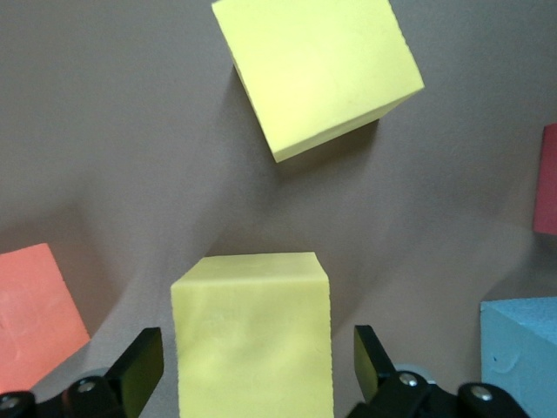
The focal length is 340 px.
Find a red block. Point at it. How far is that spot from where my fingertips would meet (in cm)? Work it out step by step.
Where the fingertips would meet: pixel (258, 333), depth ≈ 16.4 cm
Red block: pixel (540, 221), depth ≈ 18.2 cm
Forward = object depth − fingertip depth = 18.2 − 16.4 = 1.8 cm
Right of the fingertips ≈ 15.3 cm
Down from the fingertips ≈ -5.4 cm
Distance = √(forward² + right² + down²) = √(1.8² + 15.3² + (-5.4)²) = 16.3 cm
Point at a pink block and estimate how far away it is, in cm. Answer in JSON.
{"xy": [43, 331], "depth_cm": 16.4}
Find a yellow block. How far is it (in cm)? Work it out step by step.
Pixel: (252, 313)
Edges: (175, 340), (330, 334)
Size in pixels = √((330 − 175)² + (340 − 334)²) = 155 px
Actual size ≈ 6.0 cm
Depth = focal length × actual size ÷ size in pixels = 340 × 6.0 ÷ 155 = 13.2 cm
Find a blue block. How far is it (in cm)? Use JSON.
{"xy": [519, 326], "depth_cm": 16.1}
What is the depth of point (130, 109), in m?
0.18
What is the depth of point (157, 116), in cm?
18.5
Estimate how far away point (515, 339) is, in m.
0.16
